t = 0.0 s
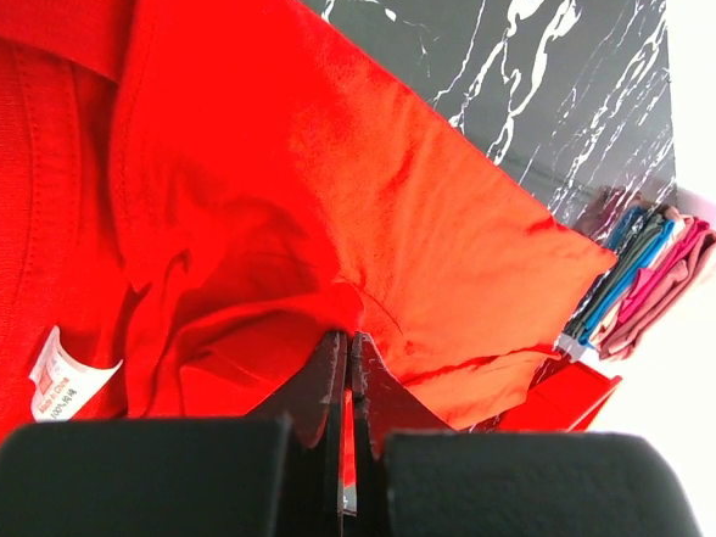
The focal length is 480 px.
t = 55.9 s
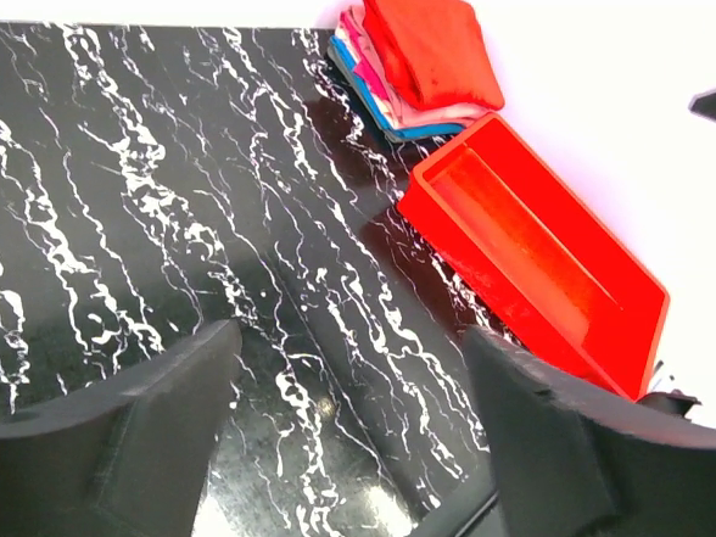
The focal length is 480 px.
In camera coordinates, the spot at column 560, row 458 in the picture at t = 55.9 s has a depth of 8 cm.
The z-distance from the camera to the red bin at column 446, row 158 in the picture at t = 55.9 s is 71 cm.
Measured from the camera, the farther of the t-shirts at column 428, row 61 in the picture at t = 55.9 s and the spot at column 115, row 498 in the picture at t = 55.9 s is the t-shirts at column 428, row 61 in the picture at t = 55.9 s.
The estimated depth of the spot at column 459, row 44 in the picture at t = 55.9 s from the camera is 75 cm.
